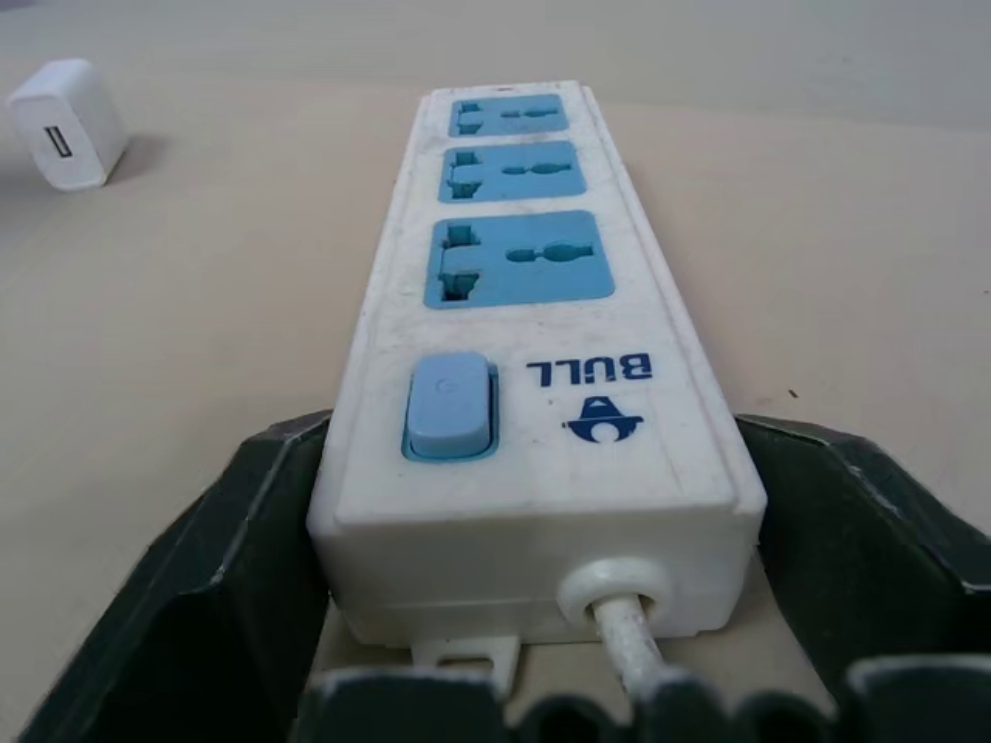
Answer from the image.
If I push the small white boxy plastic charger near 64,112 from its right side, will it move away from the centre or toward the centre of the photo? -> Away from the centre
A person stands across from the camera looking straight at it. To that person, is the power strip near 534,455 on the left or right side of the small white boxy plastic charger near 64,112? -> Left
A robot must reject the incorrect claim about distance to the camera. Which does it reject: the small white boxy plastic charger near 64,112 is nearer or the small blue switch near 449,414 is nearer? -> The small white boxy plastic charger is nearer
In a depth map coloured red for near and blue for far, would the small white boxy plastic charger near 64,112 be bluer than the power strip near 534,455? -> Yes
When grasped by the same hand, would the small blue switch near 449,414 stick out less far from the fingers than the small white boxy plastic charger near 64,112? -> Yes
